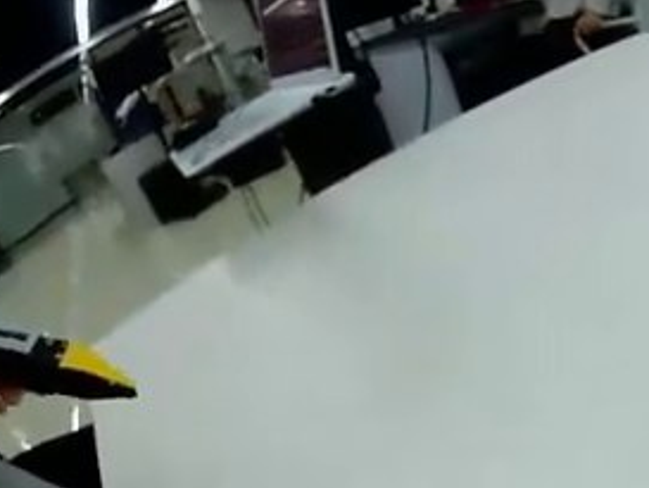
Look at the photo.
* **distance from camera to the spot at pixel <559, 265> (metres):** 0.3
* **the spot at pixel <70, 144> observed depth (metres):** 4.6
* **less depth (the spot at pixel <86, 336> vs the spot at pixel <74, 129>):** spot at pixel <86, 336>
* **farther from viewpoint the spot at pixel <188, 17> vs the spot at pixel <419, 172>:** spot at pixel <188, 17>
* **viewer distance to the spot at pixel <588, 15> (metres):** 1.6
